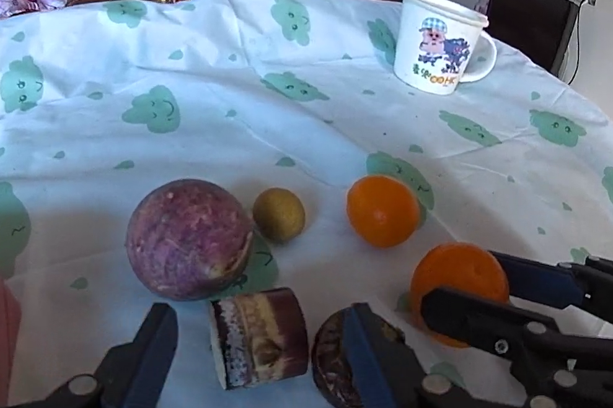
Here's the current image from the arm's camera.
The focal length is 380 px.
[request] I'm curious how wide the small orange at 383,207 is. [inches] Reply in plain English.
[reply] For the small orange at 383,207, the width is 1.5 in.
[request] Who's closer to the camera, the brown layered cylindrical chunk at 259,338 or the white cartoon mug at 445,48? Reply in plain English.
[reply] Looking at the brown layered cylindrical chunk at 259,338 and the white cartoon mug at 445,48, the camera sits closer to the brown layered cylindrical chunk.
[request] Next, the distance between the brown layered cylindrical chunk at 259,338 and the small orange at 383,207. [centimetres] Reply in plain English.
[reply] distance from the brown layered cylindrical chunk at 259,338 to the small orange at 383,207 is roughly 9.5 cm
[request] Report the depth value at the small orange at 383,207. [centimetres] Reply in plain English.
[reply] Relative to the camera, the small orange at 383,207 sits at a depth of 17.5 cm.
